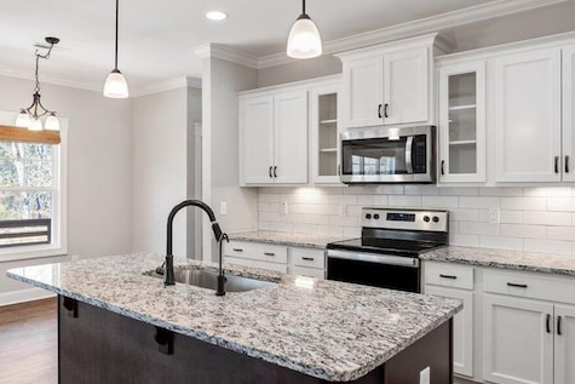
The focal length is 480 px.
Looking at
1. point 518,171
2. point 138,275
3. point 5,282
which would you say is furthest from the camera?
point 5,282

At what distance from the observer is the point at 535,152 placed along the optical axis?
3.09 metres

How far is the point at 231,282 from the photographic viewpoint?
2.51 metres

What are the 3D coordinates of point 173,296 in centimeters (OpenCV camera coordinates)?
(-49, 45, 203)

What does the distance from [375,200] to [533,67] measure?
5.07ft

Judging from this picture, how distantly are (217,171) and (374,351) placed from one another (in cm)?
320

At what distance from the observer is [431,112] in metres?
3.45

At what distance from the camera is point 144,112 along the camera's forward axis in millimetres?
6259

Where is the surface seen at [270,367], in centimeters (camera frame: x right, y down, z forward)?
(-6, 63, 173)

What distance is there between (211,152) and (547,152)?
2674 mm

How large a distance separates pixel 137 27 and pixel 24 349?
9.18 ft

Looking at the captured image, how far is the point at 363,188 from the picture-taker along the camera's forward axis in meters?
4.16

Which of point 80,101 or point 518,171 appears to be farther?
point 80,101

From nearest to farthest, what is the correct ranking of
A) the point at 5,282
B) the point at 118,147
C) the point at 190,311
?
the point at 190,311 < the point at 5,282 < the point at 118,147

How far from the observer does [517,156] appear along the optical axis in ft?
10.3

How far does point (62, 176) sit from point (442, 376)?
5080 mm

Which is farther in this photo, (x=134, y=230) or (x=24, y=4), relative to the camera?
(x=134, y=230)

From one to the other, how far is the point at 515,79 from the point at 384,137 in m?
0.94

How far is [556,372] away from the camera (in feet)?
9.29

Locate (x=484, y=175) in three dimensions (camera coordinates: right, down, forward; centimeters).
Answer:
(133, -12, 329)

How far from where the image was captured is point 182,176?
5759mm

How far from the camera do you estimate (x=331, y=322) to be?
1669 mm
